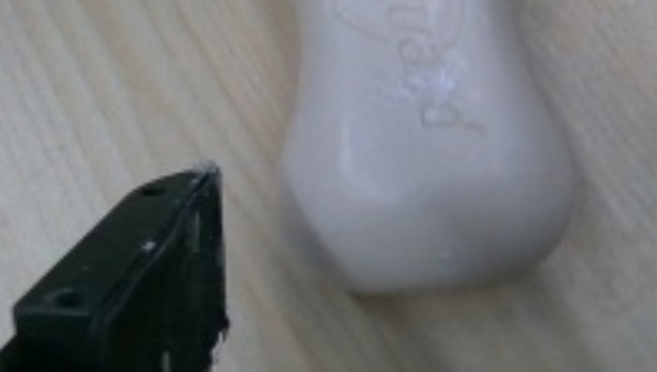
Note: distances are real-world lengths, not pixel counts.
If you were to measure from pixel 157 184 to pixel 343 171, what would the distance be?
35 mm

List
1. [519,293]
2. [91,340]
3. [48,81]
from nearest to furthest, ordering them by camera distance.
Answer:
[91,340] → [519,293] → [48,81]

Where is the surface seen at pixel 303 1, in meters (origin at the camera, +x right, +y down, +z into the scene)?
(-0.004, -0.033, 0.130)

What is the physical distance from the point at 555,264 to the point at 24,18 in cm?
12.4

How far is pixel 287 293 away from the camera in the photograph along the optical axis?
0.140 metres

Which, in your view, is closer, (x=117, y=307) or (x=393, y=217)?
(x=117, y=307)

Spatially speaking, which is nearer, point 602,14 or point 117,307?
point 117,307

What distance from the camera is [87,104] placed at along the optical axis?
0.509ft

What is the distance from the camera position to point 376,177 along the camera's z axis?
4.57 inches

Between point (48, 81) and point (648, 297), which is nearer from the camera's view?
point (648, 297)

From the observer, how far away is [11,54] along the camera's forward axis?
6.31 inches

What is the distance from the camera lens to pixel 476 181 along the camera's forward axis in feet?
0.375

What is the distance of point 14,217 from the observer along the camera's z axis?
0.150 meters

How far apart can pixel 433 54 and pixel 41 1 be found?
0.094 meters

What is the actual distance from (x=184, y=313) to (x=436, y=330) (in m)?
0.065

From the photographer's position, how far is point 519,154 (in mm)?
115

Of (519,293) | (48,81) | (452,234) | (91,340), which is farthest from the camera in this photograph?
(48,81)

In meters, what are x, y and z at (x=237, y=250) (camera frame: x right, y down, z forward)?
(-0.017, 0.012, 0.143)

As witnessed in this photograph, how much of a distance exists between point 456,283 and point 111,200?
72 millimetres

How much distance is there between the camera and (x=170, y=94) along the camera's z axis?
154 millimetres

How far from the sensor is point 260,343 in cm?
13.8

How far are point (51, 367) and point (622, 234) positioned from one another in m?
0.109

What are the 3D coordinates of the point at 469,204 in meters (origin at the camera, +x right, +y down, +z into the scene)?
(0.023, 0.003, 0.115)
